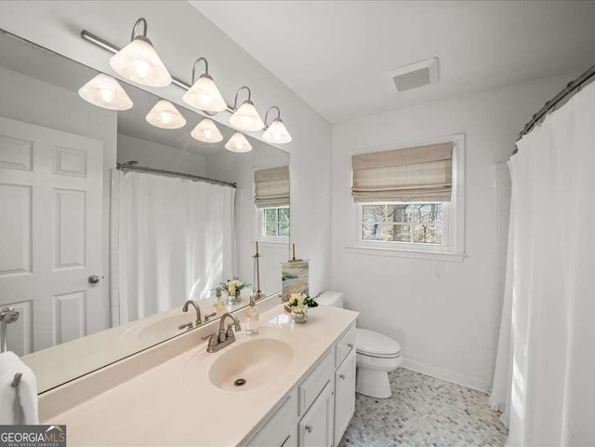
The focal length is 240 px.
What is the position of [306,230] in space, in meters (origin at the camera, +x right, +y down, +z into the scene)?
(0.08, 0.06, 2.16)

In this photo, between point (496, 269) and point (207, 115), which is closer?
point (207, 115)

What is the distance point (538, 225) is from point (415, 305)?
127 cm

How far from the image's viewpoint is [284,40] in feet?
4.78

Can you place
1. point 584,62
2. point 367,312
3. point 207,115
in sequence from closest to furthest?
point 207,115 → point 584,62 → point 367,312

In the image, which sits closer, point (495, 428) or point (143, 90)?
point (143, 90)

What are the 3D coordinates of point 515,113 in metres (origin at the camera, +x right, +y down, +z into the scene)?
(1.69, -0.85, 1.88)

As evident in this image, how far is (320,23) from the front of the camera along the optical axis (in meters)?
1.33

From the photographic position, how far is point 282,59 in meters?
1.62

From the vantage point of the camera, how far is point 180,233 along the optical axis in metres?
1.19

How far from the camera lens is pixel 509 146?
74.5 inches

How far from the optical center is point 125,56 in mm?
826

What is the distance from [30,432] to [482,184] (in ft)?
8.79

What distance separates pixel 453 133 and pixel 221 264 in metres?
2.15

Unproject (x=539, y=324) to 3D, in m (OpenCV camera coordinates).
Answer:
(1.12, 0.47, 1.12)

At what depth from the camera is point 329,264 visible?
260 centimetres

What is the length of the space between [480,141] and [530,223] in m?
0.93

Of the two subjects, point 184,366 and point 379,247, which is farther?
point 379,247

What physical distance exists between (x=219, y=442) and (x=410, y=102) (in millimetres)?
2577

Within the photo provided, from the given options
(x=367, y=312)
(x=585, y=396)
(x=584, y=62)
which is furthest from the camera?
(x=367, y=312)

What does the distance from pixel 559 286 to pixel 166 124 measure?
6.15 ft

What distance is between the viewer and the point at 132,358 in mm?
921

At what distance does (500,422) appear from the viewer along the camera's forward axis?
1.65 meters
